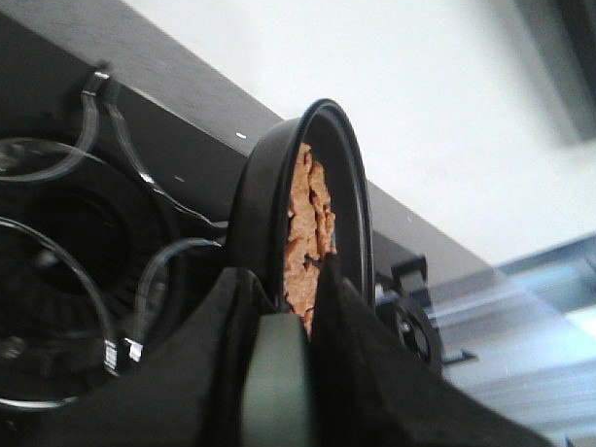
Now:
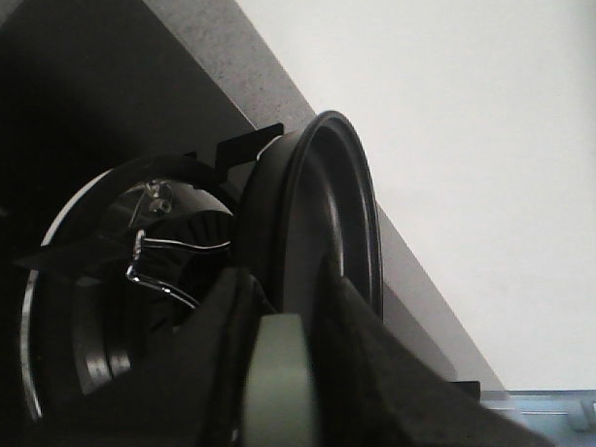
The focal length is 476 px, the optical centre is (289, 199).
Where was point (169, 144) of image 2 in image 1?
[7, 110]
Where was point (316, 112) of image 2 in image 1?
[190, 50]
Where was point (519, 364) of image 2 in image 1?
[488, 240]
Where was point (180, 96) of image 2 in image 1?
[11, 64]
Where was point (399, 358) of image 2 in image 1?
on the gripper
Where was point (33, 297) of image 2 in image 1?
out of view
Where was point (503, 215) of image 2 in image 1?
[405, 100]
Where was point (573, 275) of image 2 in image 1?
[494, 140]
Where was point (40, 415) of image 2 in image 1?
out of view
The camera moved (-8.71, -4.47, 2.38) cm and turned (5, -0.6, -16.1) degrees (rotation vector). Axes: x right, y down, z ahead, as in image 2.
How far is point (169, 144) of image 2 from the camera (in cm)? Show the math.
Same point in image 1: (7, 110)
Lens distortion: small
Without the rotation = (7, 110) rotated by (-5, 0.6, 16.1) degrees = (48, 80)
Disparity in x = 48 - 169 = -121 px
Pixels from centre = 48 - 289 = -241 px
Depth = (focal length * move right - pixels from centre * move ahead) / disparity = (476 * (-8.71) - (-241) * 2.38) / (-121) = (-4145.96 - (-573.58)) / (-121) = -3572.38 / (-121) = 29.5 cm
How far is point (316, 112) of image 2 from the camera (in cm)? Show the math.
Same point in image 1: (190, 50)
Lens distortion: small
Without the rotation = (190, 50) rotated by (-5, 0.6, 16.1) degrees = (236, 74)
Disparity in x = 236 - 316 = -80 px
Pixels from centre = 236 - 289 = -53 px
Depth = (focal length * move right - pixels from centre * move ahead) / disparity = (476 * (-8.71) - (-53) * 2.38) / (-80) = (-4145.96 - (-126.14)) / (-80) = -4019.82 / (-80) = 50.2 cm
